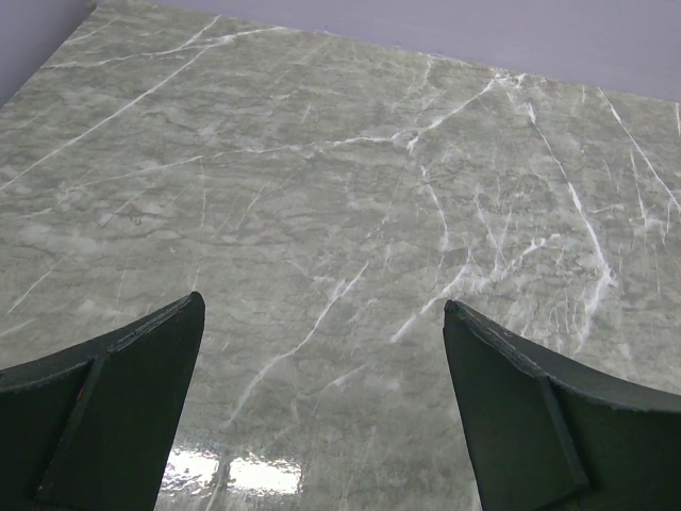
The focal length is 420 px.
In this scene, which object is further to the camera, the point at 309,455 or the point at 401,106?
the point at 401,106

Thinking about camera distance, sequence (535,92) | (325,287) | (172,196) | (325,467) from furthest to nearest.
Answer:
(535,92) > (172,196) > (325,287) > (325,467)

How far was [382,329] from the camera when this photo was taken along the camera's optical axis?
25.4 cm

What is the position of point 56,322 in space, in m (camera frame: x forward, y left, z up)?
(0.230, 0.157, -0.036)

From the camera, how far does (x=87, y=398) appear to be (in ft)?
0.271

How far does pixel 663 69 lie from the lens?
0.438m

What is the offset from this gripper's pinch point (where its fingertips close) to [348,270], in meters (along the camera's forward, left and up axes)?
(0.126, -0.012, 0.009)

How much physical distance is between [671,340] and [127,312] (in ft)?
1.149

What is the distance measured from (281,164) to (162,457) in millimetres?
242

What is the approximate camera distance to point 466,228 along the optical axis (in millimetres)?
311

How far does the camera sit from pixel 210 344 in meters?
0.235

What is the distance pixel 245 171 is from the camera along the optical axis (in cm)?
31.3

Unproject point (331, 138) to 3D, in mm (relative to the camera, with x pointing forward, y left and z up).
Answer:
(347, 6, 99)

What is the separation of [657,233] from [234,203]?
337 mm

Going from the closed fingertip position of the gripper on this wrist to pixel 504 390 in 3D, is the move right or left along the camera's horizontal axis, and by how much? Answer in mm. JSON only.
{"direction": "right", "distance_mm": 44}

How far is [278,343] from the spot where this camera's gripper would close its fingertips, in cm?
10.1

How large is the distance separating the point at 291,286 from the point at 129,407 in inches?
6.54

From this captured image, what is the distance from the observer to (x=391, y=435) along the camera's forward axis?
22.0 cm

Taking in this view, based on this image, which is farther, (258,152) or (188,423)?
(258,152)

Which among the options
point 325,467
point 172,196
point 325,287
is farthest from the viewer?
point 172,196

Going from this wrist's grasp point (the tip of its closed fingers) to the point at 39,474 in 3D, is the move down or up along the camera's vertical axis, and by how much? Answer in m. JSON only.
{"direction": "down", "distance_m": 0.019}

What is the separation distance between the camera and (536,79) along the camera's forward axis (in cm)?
44.8

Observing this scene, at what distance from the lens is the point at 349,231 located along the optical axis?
294 millimetres

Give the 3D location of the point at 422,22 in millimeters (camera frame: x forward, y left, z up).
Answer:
(427, -87, 243)

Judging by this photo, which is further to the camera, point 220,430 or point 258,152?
point 258,152

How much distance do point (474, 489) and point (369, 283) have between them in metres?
0.128

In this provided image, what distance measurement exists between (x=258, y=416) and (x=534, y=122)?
1.198 feet
